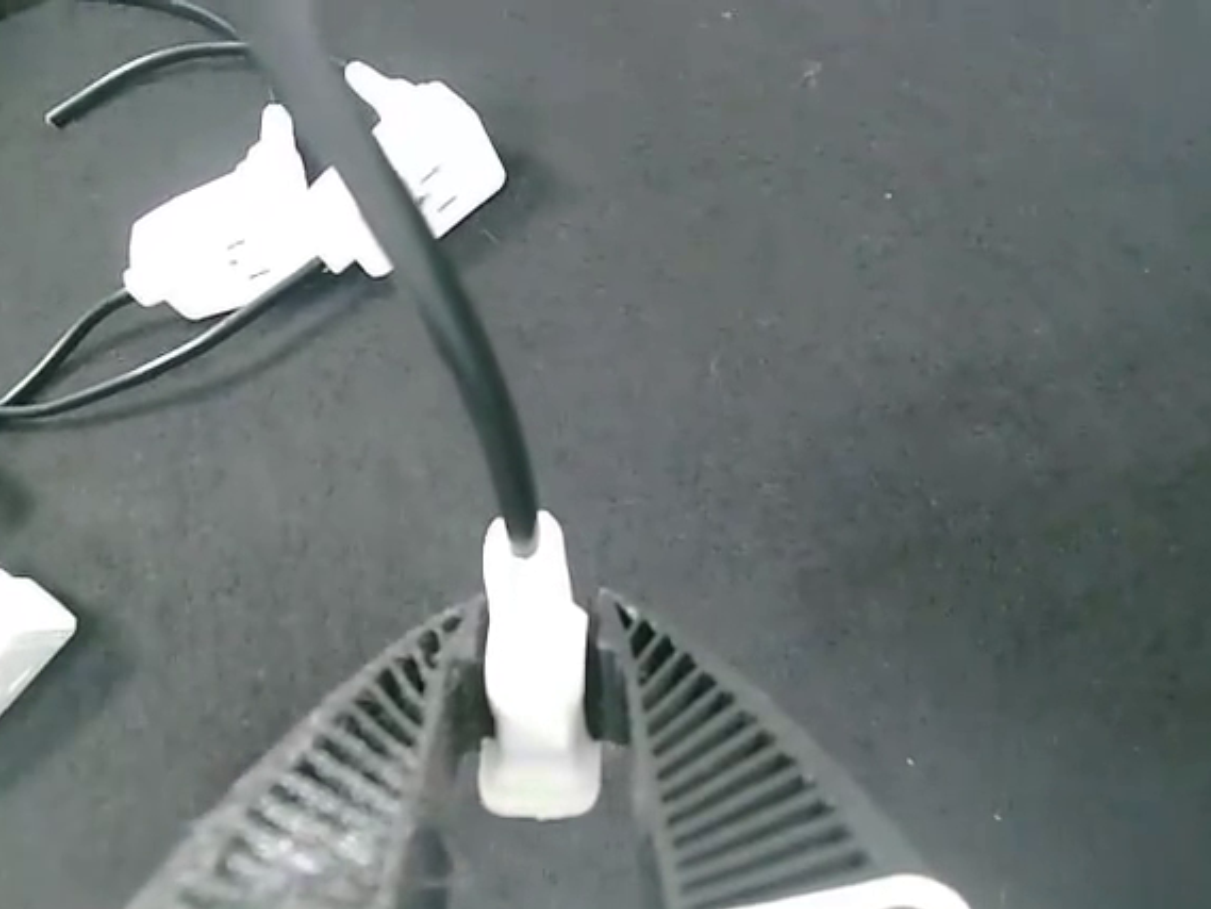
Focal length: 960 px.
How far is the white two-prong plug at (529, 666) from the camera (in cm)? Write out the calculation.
Physical size ≈ 1.3 cm
Opposite edges: (484, 666), (584, 666)
Apparent size = 584 - 484 = 100 px
Distance = focal length * physical size / apparent size = 960 * 1.3 / 100 = 12.5 cm
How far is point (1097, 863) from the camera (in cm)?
18.8
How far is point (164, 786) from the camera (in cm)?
23.5
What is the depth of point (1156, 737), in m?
0.193
